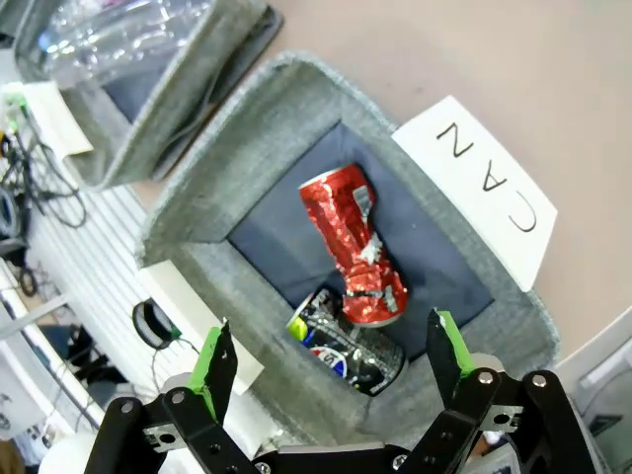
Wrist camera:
Measured in 3D, the distance from the red can seen at column 353, row 249 to the dark can seen at column 353, row 348 is 8.9 centimetres.
The estimated depth of the dark can seen at column 353, row 348 from the camera is 29.6 centimetres.
In the real scene, pixel column 414, row 30 and pixel column 426, row 162 are separated by 14.9 centimetres, point to point.
